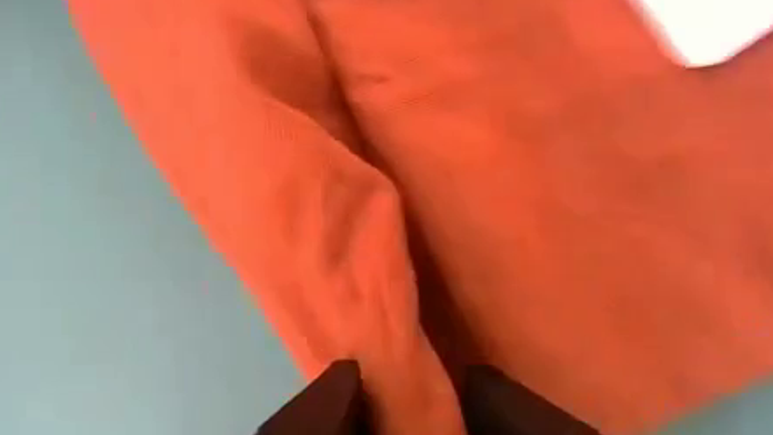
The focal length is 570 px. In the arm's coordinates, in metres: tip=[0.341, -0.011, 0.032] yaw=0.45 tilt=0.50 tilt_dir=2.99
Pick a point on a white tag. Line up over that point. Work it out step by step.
White tag: pixel (712, 9)
Where the gripper would land: (408, 386)
Error right in the picture ≈ 0.052 m
Error up in the picture ≈ 0.073 m
Picture right, in the arm's axes = (cos(yaw), sin(yaw)) = (cos(0.45), sin(0.45)) = (0.900, 0.435)
Picture up, in the arm's axes = (-sin(yaw), cos(yaw)) = (-0.435, 0.900)
Move = error right × picture right + error up × picture up = 0.052 × (0.900, 0.435) + 0.073 × (-0.435, 0.900) = (0.015, 0.088) m
Goal = tip + move = (0.341, -0.011) + (0.015, 0.088) = (0.356, 0.077) m
Length of the move = √(0.015² + 0.088²) = 0.089 m
Lined up already (within 0.02 m)? 0.089 ≥ 0.02, so no
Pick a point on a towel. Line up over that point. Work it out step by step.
Towel: pixel (479, 190)
Where the gripper would land: (408, 386)
Error right in the picture ≈ 0.009 m
Error up in the picture ≈ 0.039 m
Picture right, in the arm's axes = (cos(yaw), sin(yaw)) = (cos(0.45), sin(0.45)) = (0.900, 0.435)
Picture up, in the arm's axes = (-sin(yaw), cos(yaw)) = (-0.435, 0.900)
Move = error right × picture right + error up × picture up = 0.009 × (0.900, 0.435) + 0.039 × (-0.435, 0.900) = (-0.009, 0.039) m
Goal = tip + move = (0.341, -0.011) + (-0.009, 0.039) = (0.332, 0.028) m
Length of the move = √((-0.009)² + 0.039²) = 0.040 m
Lined up already (within 0.02 m)? 0.040 ≥ 0.02, so no
